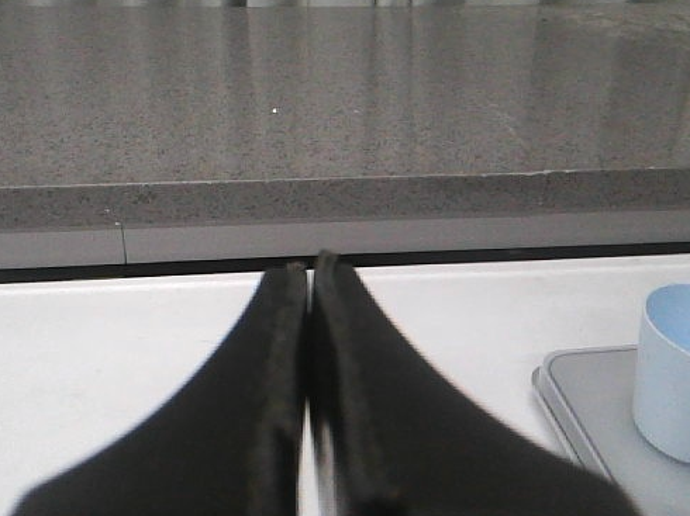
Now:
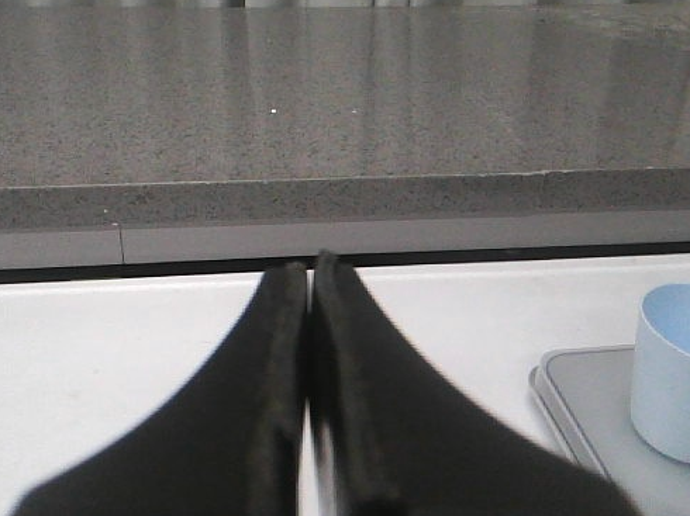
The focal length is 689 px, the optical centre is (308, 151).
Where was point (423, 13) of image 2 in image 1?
[424, 13]
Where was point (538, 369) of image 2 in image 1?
[540, 369]
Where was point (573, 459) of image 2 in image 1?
[576, 459]
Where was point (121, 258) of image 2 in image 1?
[123, 257]
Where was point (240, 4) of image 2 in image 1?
[241, 4]
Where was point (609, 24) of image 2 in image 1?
[610, 24]
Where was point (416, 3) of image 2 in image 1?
[417, 3]
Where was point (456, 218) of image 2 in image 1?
[458, 218]
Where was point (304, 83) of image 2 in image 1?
[306, 83]
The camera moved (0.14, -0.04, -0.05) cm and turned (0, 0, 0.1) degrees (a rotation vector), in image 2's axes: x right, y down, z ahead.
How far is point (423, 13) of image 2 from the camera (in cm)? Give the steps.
In image 1: (424, 13)
Lens distortion: small
Without the rotation = (424, 13) rotated by (0, 0, -0.1) degrees = (424, 13)
Disparity in x = 424 - 423 = 1 px, too small to triangulate
Estimated depth ≈ 112.7 cm
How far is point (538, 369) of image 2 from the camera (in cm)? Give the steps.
In image 1: (540, 369)
Lens distortion: small
Without the rotation = (540, 369) rotated by (0, 0, -0.1) degrees = (540, 369)
Disparity in x = 540 - 538 = 2 px, too small to triangulate
Estimated depth ≈ 47.5 cm
